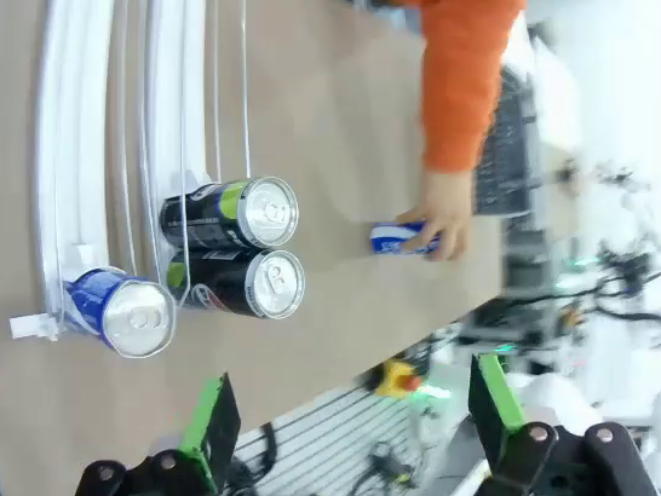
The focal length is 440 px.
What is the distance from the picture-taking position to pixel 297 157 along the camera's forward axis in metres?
0.562

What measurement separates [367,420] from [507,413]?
87.7 centimetres

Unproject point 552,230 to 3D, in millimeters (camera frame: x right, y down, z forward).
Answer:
(1367, -103, 2471)

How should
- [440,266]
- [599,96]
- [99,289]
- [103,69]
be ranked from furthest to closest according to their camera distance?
[599,96] → [440,266] → [103,69] → [99,289]

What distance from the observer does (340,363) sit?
63.1 cm

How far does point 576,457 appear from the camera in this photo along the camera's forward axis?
84 millimetres

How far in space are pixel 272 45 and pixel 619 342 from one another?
3.340 m

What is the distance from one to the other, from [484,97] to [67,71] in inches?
18.40

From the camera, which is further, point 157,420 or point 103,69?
point 157,420

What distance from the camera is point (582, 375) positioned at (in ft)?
9.647

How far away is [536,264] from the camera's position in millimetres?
2665

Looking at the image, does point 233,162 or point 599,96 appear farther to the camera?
point 599,96

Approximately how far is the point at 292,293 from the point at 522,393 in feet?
2.541

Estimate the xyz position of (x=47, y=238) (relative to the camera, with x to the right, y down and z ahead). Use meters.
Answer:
(-0.243, -0.007, 0.324)

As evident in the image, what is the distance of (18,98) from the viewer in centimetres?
29.9

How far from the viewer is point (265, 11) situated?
515mm

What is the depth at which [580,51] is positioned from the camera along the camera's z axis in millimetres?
3424

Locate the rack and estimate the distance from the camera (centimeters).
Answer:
(73, 124), 34.0 centimeters
